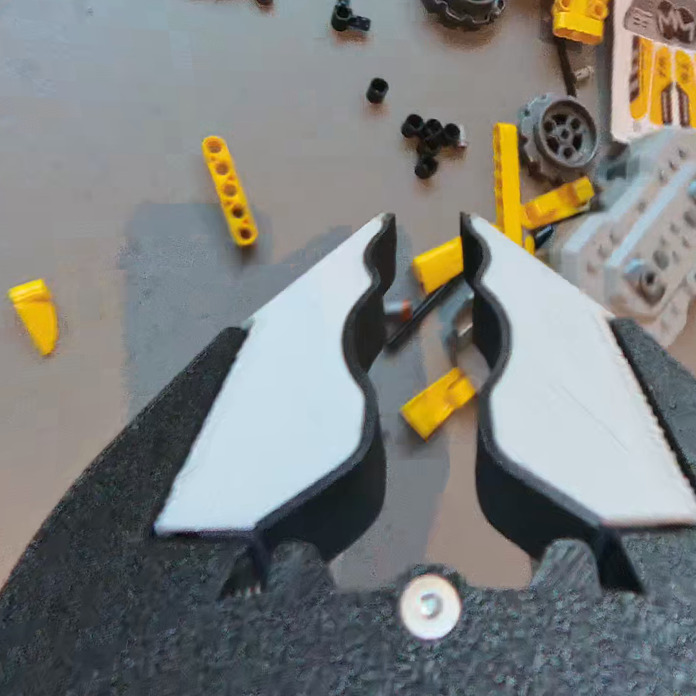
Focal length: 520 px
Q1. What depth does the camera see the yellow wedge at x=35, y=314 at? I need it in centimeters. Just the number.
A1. 18.1

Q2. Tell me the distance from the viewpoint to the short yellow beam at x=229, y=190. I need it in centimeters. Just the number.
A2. 19.3

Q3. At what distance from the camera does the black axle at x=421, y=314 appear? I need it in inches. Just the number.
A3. 8.0

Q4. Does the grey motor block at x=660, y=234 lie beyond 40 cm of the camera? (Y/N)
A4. N

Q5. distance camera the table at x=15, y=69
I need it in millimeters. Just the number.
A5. 182

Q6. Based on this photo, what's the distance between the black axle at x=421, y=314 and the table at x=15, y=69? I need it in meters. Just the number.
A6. 0.161

